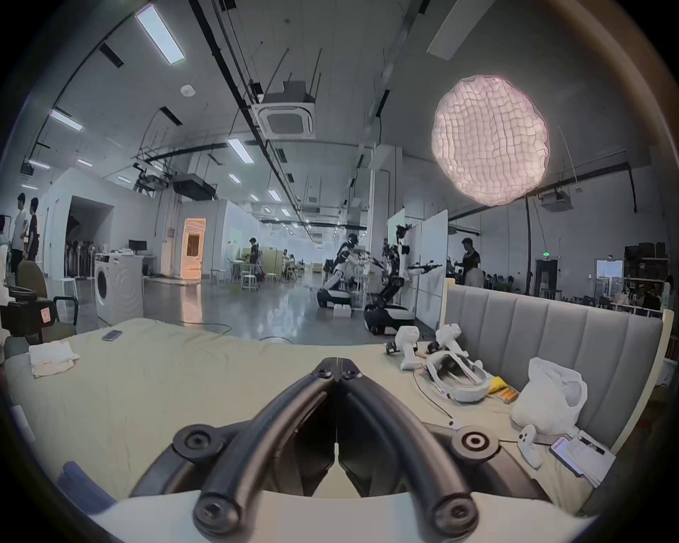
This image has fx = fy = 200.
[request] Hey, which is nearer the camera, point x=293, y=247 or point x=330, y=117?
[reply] point x=330, y=117
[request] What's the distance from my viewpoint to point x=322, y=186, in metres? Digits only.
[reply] 7.35
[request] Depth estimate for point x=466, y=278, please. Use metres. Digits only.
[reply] 2.98
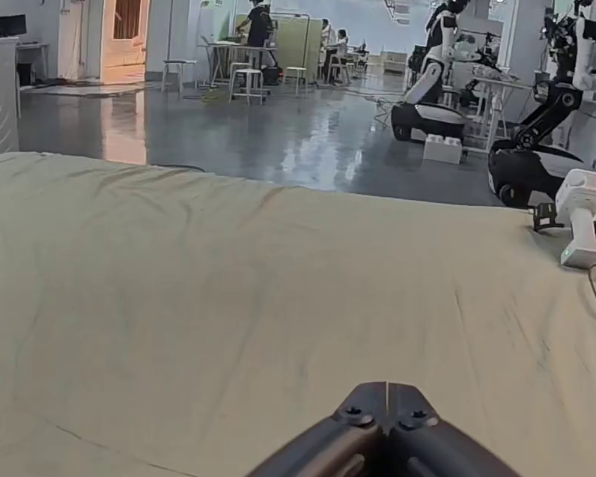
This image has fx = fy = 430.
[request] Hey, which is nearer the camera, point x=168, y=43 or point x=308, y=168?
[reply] point x=308, y=168
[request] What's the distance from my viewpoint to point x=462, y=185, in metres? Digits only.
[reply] 2.77
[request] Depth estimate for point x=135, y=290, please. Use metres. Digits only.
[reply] 0.58
